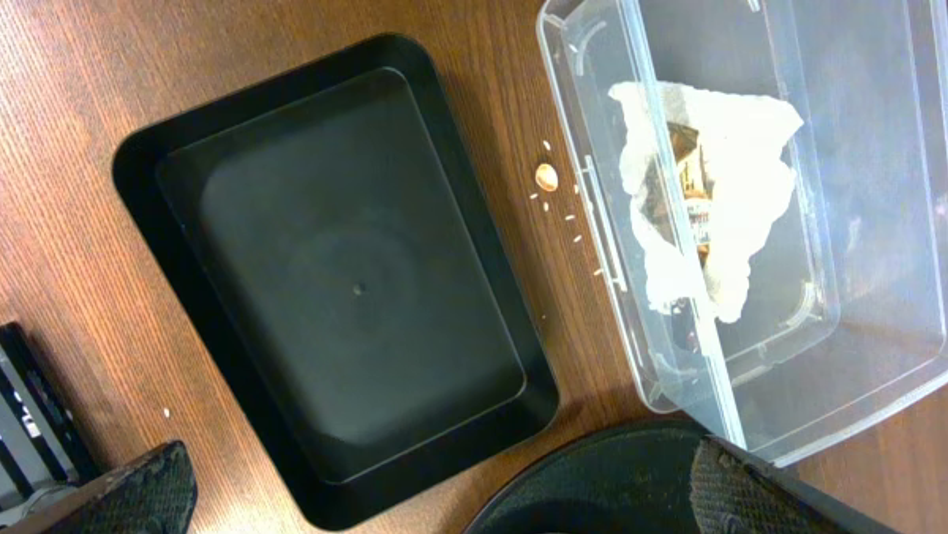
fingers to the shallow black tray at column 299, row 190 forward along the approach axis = 0.25 metres
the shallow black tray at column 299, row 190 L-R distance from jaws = 0.09 metres to the left
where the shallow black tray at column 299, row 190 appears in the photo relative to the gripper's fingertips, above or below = above
